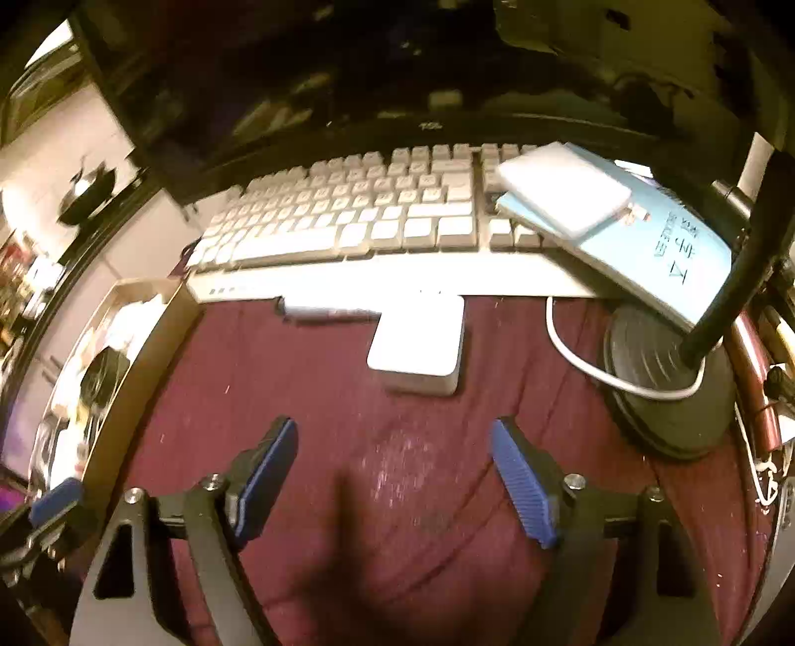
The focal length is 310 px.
Horizontally speaking, is the white charger cube near (418, 348) between the white pack and the right edge of the image? Answer: No.
If a bug swapped left and right in a detector, which object would it wrongly call the right one, the white charger cube near (418, 348) or the white pack? Answer: The white charger cube.
A caption banner slides in from one edge of the photo. From which edge, top or bottom, must it come to cover the white pack before the white charger cube near (418, 348)? Answer: Top.
